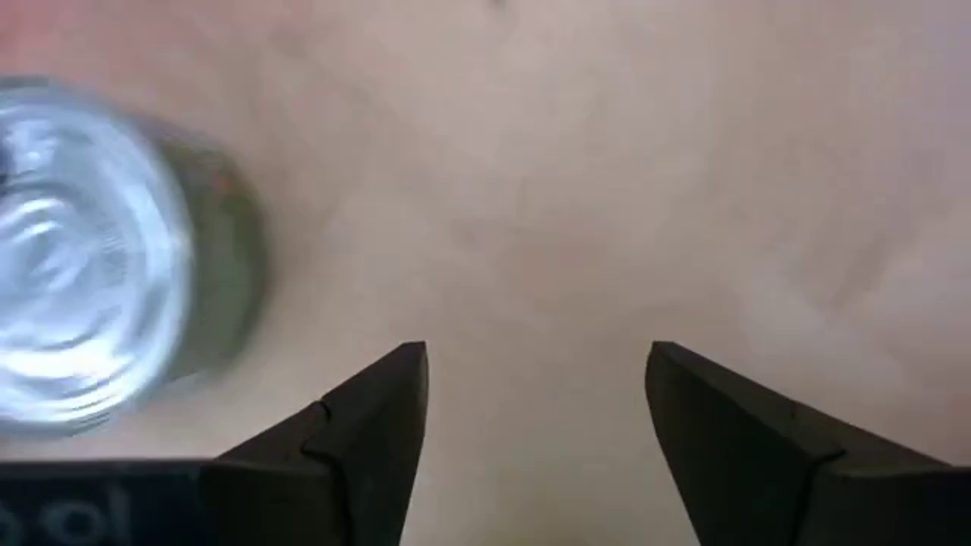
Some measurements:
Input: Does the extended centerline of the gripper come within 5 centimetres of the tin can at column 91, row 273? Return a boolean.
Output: false
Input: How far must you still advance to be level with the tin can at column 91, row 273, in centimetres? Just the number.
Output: 1.9
